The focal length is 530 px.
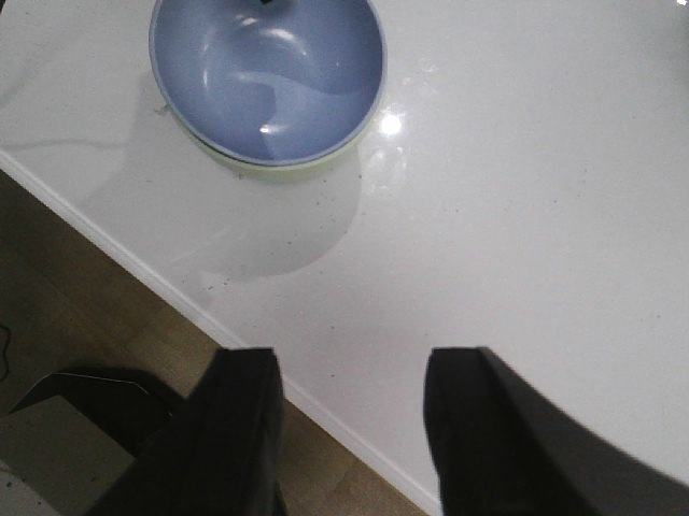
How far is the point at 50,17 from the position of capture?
39.3 centimetres

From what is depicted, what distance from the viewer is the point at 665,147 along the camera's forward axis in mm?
392

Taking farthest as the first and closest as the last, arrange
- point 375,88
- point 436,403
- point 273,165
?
point 375,88, point 273,165, point 436,403

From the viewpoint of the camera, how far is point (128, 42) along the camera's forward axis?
1.281 feet

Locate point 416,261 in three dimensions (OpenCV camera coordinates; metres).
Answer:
(0.050, 0.011, 0.350)

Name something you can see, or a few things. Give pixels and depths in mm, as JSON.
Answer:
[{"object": "blue bowl", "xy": [269, 63], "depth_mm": 368}]

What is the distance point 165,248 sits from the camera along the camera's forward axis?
1.121ft

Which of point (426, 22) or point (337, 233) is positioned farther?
point (426, 22)

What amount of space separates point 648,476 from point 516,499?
0.058 ft

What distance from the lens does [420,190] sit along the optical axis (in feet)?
1.205

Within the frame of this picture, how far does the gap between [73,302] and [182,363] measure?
0.248 metres

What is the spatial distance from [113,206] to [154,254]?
44 millimetres

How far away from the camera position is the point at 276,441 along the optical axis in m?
0.102

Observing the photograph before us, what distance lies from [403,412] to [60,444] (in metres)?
0.609

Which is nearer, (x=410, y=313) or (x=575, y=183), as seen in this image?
(x=410, y=313)

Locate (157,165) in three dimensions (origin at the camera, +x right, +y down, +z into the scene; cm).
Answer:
(-12.4, -5.5, 36.0)

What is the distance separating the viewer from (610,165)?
38.4 centimetres

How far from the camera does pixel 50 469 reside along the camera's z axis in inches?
26.54
